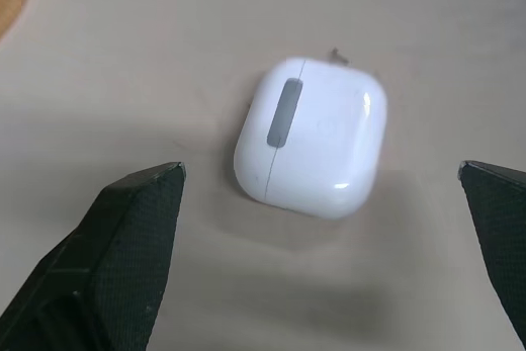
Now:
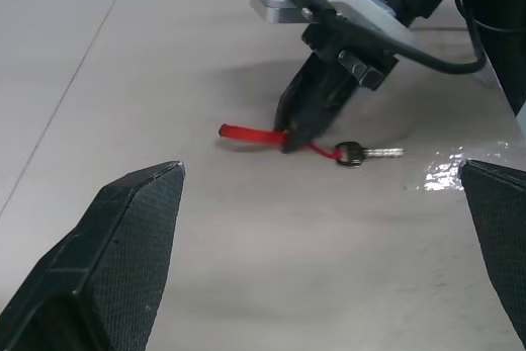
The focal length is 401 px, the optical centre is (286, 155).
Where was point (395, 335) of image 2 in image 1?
[496, 28]
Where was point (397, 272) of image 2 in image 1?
out of view
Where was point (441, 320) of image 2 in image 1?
out of view
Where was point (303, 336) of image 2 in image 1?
[375, 6]
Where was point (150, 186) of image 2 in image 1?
on the gripper
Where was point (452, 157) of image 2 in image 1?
out of view
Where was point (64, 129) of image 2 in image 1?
out of view
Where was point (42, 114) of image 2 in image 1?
out of view
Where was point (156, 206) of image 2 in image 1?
on the gripper
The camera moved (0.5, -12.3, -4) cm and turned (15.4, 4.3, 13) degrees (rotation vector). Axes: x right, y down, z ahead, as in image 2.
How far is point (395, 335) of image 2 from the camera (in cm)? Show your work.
Match in image 1: (496, 28)
Lens distortion: small
Without the rotation = (496, 28) rotated by (-15.4, -4.3, -13) degrees = (429, 105)
Disparity in y = 105 − 335 = -230 px
Pixels from centre = 105 − 155 = -50 px
Depth = (focal length × move down − pixels from centre × move ahead) ÷ disparity = (401 × (-12.3) − (-50) × (-4)) ÷ (-230) = (-4932.3 − 200) ÷ (-230) = -5132.3 ÷ (-230) = 22.3 cm
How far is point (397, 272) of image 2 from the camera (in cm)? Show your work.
Match in image 1: out of view, so can't triangulate
Depth ≈ 23.9 cm
